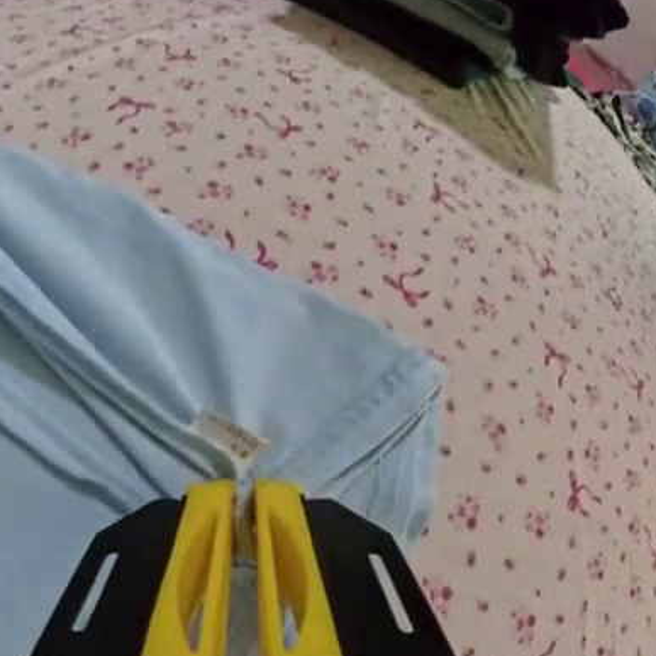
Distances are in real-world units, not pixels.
d(the spot at pixel 394,261, the spot at pixel 639,497)	8.2 in
range to the spot at pixel 282,280	8.4 in
the spot at pixel 604,399 depth value	11.3 in
relative depth the spot at pixel 172,226 wrt the spot at pixel 27,383	2.1 in
range the spot at pixel 12,404 to the spot at pixel 282,280	4.8 in
depth to the spot at pixel 639,497	10.2 in
farther target (the spot at pixel 12,404, the spot at pixel 394,261)	the spot at pixel 394,261
Euclidean the spot at pixel 27,383–the spot at pixel 172,226	3.5 in
